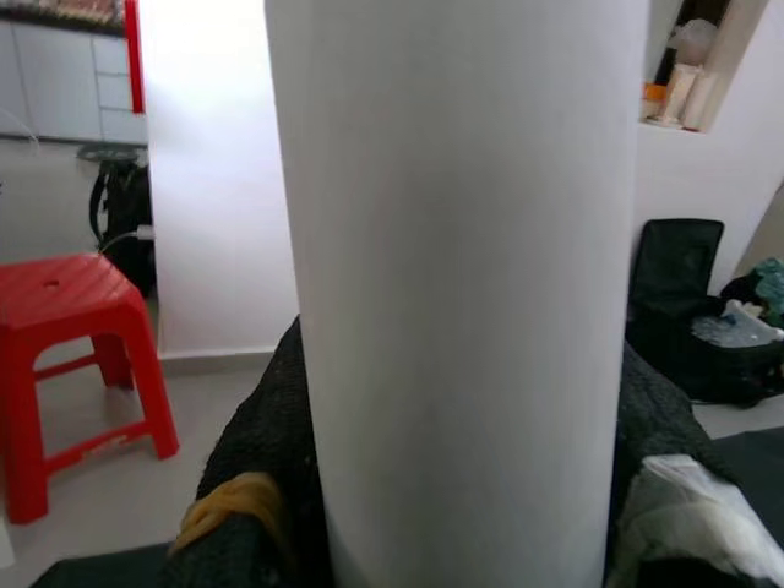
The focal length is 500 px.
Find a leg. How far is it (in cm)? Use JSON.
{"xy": [459, 294], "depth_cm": 5.6}
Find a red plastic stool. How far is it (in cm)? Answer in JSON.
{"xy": [74, 293], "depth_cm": 87.4}
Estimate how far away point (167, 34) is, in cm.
98.1
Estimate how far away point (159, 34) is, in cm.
97.6
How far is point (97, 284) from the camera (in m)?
0.899
